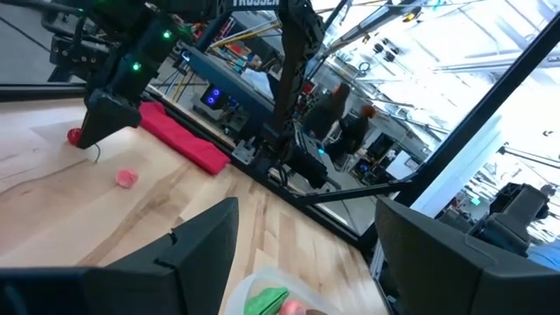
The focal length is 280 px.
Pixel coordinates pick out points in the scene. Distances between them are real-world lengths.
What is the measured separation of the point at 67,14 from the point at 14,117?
162mm

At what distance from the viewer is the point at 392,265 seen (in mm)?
93

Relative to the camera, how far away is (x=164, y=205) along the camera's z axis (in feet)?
1.387

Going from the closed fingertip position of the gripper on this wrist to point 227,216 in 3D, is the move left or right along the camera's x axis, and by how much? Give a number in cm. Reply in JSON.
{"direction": "left", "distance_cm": 2.7}

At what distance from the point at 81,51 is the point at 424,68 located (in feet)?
14.731

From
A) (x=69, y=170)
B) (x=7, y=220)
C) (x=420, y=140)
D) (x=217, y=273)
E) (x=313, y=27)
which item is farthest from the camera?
(x=420, y=140)

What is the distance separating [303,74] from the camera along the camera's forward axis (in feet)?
1.949

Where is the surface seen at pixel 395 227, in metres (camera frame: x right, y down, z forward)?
(0.036, 0.021, 0.090)

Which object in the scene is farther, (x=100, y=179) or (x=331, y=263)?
(x=331, y=263)

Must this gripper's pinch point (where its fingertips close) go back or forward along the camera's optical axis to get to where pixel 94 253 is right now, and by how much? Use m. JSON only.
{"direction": "forward", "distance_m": 0.175}

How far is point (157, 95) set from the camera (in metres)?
0.710

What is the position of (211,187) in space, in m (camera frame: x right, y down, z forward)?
(-0.139, 0.053, 0.556)

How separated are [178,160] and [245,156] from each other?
18.9cm

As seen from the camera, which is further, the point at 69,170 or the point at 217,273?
the point at 69,170

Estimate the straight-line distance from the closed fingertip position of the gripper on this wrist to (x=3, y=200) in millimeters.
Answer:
325

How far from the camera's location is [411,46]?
4.014 m

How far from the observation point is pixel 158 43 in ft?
1.148

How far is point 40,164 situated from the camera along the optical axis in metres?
0.336

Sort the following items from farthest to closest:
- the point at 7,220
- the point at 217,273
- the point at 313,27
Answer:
the point at 313,27, the point at 7,220, the point at 217,273

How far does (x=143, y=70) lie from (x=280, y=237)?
0.375 meters

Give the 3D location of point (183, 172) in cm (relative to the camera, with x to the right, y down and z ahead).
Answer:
(-18.8, 2.3, 53.6)

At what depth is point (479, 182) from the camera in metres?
3.656

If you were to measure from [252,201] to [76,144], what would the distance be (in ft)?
1.097

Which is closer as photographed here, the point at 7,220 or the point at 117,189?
the point at 7,220

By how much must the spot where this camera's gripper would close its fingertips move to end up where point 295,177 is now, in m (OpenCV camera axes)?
(0.025, 0.026, 0.665)

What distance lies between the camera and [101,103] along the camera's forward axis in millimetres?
338

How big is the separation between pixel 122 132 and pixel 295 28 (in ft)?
1.226
